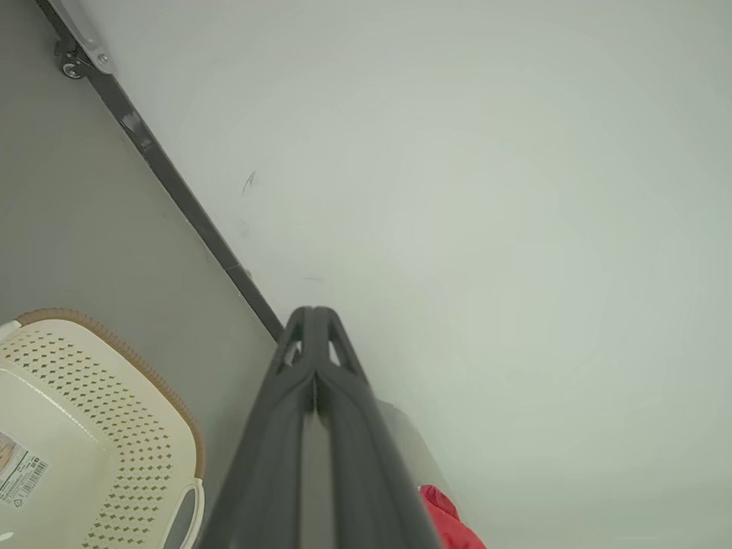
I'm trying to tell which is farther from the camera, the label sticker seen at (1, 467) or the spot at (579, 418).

the spot at (579, 418)

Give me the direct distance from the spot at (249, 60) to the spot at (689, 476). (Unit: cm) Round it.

about 176 centimeters

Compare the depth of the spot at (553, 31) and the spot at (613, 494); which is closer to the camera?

the spot at (553, 31)

